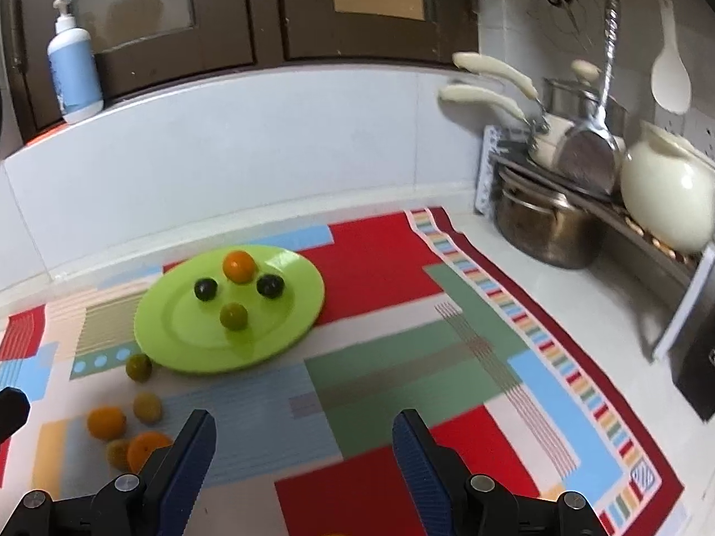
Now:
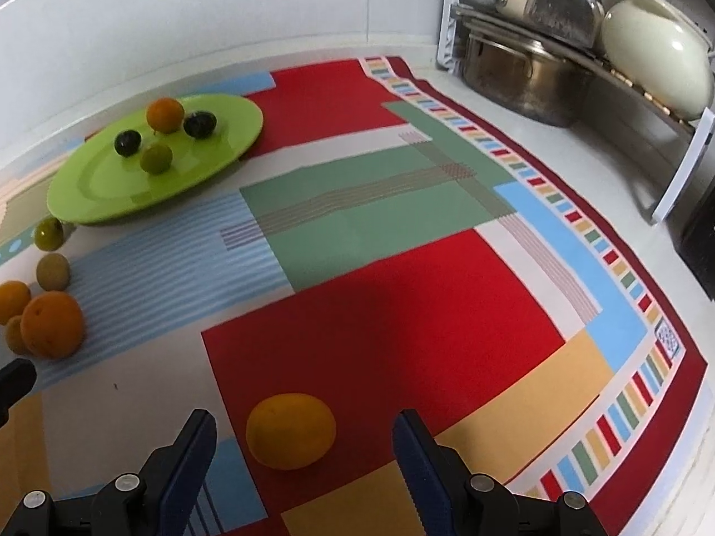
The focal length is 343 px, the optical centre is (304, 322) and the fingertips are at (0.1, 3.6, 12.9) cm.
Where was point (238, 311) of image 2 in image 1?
[302, 469]
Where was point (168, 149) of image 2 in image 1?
[244, 310]
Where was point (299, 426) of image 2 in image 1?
out of view
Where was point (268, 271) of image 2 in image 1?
[324, 440]
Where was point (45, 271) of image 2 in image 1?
[143, 408]
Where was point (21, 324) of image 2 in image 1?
[128, 454]
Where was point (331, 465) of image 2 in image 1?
out of view
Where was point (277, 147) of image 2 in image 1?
[336, 318]
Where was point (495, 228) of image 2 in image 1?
[501, 402]
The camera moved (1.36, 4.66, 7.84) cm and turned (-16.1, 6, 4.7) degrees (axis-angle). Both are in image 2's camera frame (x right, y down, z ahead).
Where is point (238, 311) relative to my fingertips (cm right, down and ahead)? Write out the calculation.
Match in image 1: (302, 469)
Lens distortion: too large to triangulate
Estimated depth: about 18.2 cm
Right of the camera = (x - centre x) * depth / focal length = (238 - 304) * 18.2 / 343 = -3.5 cm
Down from the camera = (y - centre y) * depth / focal length = (311 - 322) * 18.2 / 343 = -0.6 cm
From the fingertips = (right, down, depth) - fingertips = (-3.5, -0.6, 18.2) - (0.1, 3.6, 12.9) = (-3.6, -4.2, 5.3) cm
Between the fingers? no
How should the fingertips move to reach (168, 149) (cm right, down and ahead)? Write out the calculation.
Match in image 1: (244, 310)
Lens distortion: too large to triangulate
Estimated depth: about 24.5 cm
Right of the camera: about -11.4 cm
Down from the camera: about -14.5 cm
From the fingertips = (right, down, depth) - fingertips = (-11.4, -14.5, 24.5) - (0.1, 3.6, 12.9) = (-11.5, -18.1, 11.6) cm
Between the fingers? no
